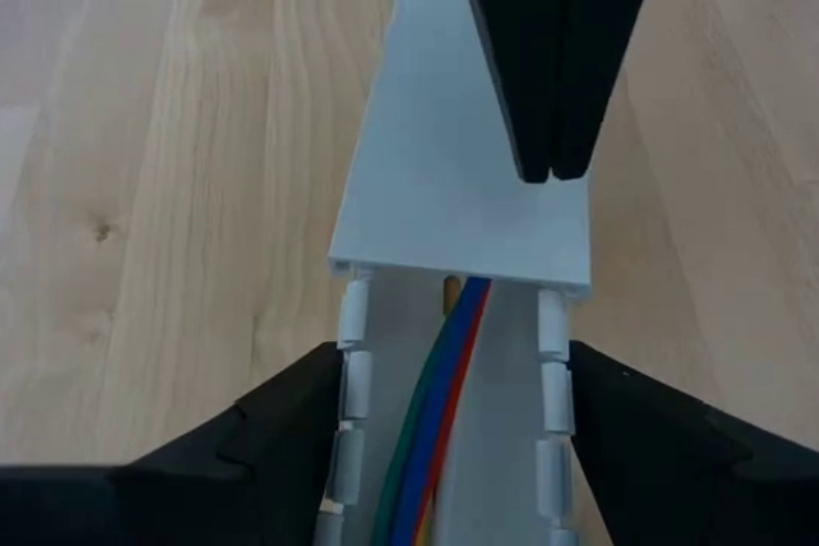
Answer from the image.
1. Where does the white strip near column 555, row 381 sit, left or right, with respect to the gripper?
right
